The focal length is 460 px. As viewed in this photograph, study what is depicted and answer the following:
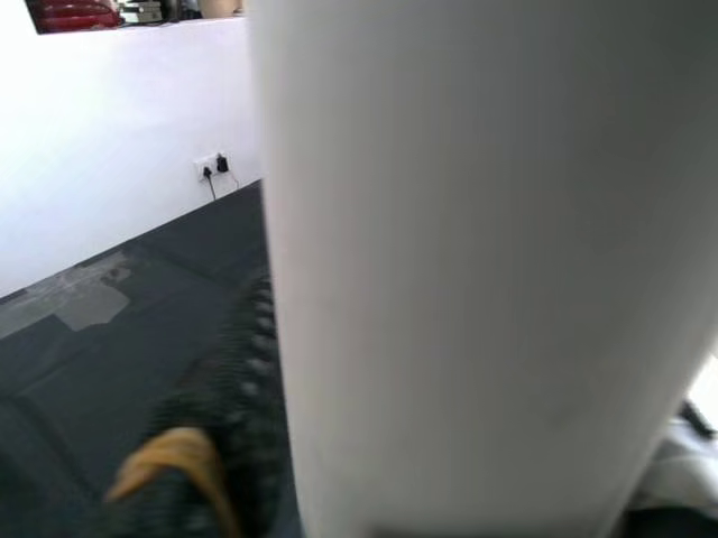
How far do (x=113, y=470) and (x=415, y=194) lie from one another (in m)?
0.34

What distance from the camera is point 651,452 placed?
60 mm

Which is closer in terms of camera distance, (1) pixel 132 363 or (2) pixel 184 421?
(2) pixel 184 421

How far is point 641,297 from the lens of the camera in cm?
4.1

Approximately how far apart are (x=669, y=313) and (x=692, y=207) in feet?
0.04

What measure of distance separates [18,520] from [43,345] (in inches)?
6.75

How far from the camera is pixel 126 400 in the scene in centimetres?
35.3

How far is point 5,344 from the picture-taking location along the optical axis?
406 millimetres

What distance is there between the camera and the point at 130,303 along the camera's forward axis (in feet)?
1.50

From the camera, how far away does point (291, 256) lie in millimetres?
55

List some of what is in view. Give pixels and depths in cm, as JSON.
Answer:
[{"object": "white tube", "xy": [471, 257], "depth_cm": 4.3}]

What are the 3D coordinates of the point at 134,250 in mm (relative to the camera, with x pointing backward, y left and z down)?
(-542, 273, -12)

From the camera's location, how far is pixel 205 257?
0.53 meters

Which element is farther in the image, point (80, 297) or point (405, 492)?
point (80, 297)

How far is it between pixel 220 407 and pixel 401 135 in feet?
0.16

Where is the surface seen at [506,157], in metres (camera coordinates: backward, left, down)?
(-0.037, -0.012, -0.008)

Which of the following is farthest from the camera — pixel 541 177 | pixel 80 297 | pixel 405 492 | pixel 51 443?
pixel 80 297

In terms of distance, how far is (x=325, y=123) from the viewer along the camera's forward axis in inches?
1.81
